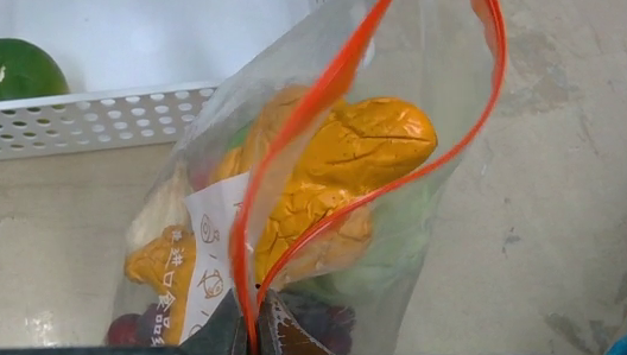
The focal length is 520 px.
Estimate the true distance between pixel (474,234) and pixel (177,36). Report lengths in m. Tell me briefly.
Answer: Straight line: 0.27 m.
What's the camera depth reading for pixel (474,234) in m? Answer in a sentence.
Answer: It's roughly 0.37 m from the lens.
How far is pixel (342,261) from where the picture was taken in m? Tell me briefly.
Answer: 0.16 m, roughly.
Is pixel (331,230) farther from the camera than pixel (583,170)?
Answer: No.
